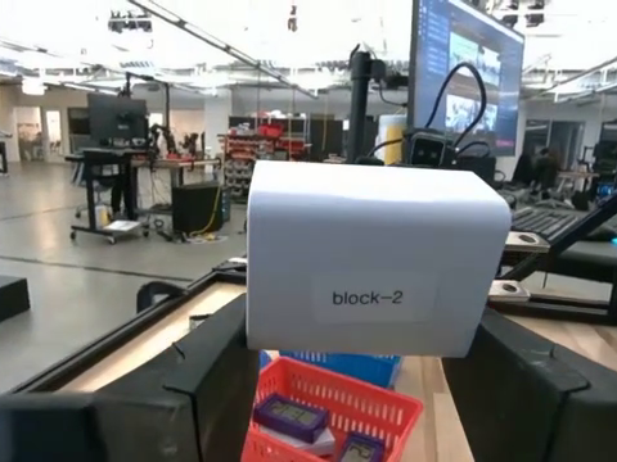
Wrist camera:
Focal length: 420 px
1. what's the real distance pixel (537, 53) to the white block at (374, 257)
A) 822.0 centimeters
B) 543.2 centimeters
B
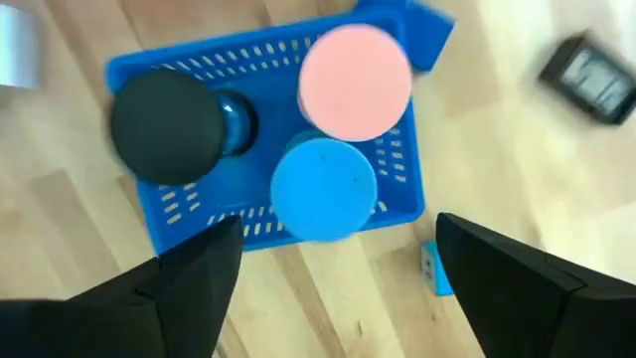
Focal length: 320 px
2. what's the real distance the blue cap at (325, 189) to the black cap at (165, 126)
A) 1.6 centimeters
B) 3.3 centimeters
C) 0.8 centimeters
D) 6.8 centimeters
D
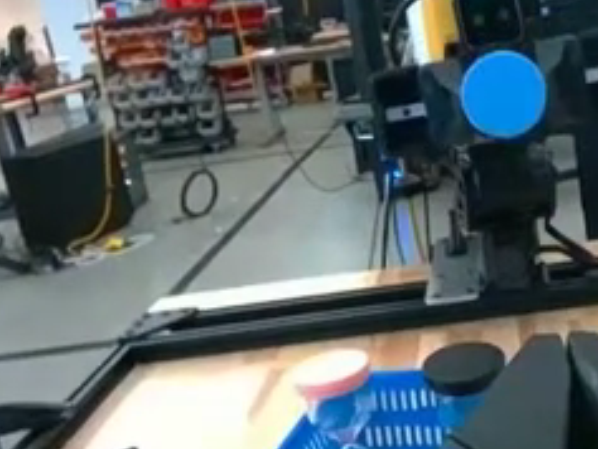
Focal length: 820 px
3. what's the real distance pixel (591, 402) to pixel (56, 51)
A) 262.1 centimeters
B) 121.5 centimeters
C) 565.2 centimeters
C
